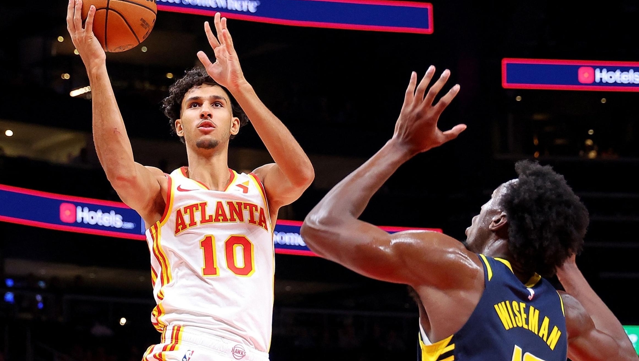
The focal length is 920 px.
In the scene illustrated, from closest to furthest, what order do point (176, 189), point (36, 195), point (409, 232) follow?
point (409, 232), point (176, 189), point (36, 195)

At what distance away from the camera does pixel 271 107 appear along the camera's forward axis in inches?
824

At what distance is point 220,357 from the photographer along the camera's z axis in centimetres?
408

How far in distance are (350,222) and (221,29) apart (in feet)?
5.36

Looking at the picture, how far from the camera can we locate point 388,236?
2803 mm

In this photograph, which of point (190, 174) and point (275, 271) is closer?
point (190, 174)

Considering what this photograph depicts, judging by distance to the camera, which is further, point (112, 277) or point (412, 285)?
point (112, 277)

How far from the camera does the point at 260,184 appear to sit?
15.1 ft

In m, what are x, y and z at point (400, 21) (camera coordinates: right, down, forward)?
(1.59, -3.12, 18.15)

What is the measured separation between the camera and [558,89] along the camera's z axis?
711 inches

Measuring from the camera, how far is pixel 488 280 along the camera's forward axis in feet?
9.16

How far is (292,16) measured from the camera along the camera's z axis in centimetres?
1782

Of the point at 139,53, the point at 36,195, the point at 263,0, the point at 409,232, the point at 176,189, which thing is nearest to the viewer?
the point at 409,232

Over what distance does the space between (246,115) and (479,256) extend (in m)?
1.77

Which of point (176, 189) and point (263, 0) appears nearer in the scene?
point (176, 189)

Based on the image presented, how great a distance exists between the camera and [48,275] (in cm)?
2504

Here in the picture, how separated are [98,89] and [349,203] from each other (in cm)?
171

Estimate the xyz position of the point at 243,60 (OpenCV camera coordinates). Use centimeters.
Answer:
(-196, -309, 2378)

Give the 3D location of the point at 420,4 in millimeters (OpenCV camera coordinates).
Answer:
(1993, -3465, 18189)

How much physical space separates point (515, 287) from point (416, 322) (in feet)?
52.2

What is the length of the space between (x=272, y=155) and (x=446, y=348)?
1692mm

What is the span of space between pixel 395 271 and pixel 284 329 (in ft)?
49.5

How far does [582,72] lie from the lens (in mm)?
18210
